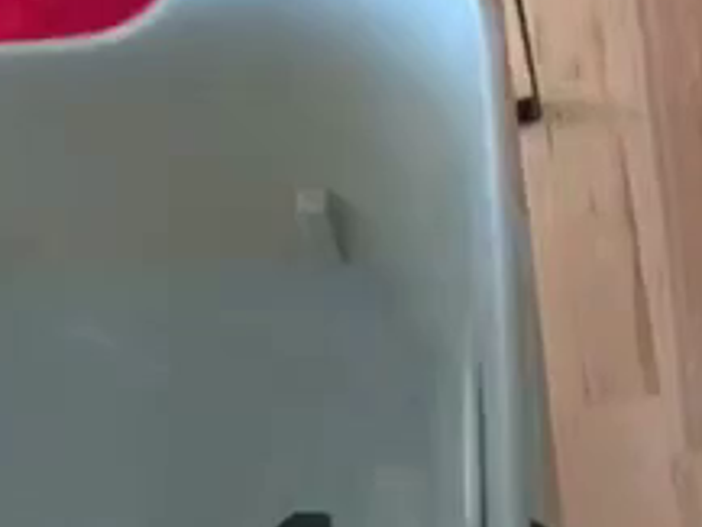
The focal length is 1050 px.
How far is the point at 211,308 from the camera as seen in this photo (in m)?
0.169

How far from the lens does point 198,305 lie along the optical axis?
169 millimetres

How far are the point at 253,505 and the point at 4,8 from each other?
0.198 metres

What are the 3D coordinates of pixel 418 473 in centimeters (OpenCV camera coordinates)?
(1.0, 3.1, 15.0)

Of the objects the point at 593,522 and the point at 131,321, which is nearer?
the point at 131,321

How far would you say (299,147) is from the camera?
15.6cm

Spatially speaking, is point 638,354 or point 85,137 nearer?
point 85,137

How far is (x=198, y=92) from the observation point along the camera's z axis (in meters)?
0.153

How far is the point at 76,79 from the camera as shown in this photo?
0.505ft

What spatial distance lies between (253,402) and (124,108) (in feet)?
0.157

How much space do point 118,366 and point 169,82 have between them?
0.046 metres

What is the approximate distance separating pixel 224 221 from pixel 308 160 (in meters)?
0.019

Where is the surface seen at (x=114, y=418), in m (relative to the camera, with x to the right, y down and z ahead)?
(-0.038, 0.025, 0.164)

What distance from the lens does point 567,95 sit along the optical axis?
1.341ft

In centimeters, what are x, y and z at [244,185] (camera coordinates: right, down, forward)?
(-1.6, -1.2, 16.3)

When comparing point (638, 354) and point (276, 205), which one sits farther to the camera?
point (638, 354)

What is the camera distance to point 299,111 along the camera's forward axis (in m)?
0.151

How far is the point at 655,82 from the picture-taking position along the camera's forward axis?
1.316 ft

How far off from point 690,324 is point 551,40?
0.420 feet

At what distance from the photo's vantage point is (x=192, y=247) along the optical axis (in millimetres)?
171

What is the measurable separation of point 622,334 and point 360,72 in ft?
0.817
